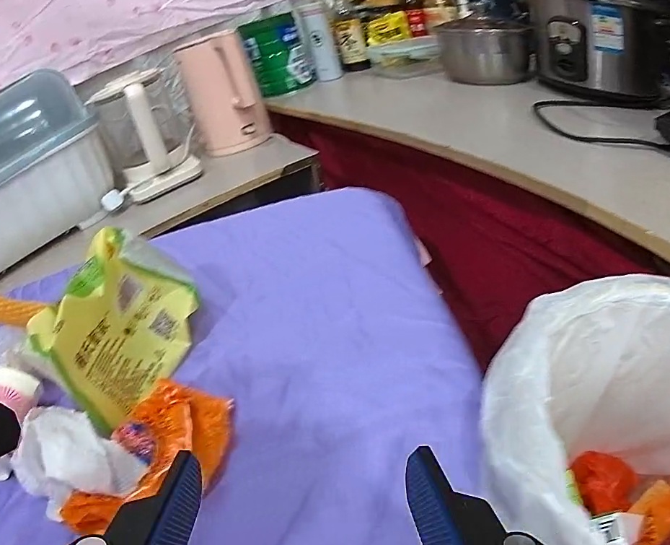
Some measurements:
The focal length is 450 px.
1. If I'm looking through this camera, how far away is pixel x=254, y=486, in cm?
24.2 centimetres
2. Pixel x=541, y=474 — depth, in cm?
17.6 centimetres
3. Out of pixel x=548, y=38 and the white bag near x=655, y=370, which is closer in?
the white bag near x=655, y=370
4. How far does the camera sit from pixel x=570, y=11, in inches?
21.3 inches
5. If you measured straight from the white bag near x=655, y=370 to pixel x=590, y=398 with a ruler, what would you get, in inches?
2.6 inches
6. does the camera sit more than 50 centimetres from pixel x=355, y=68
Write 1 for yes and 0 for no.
1
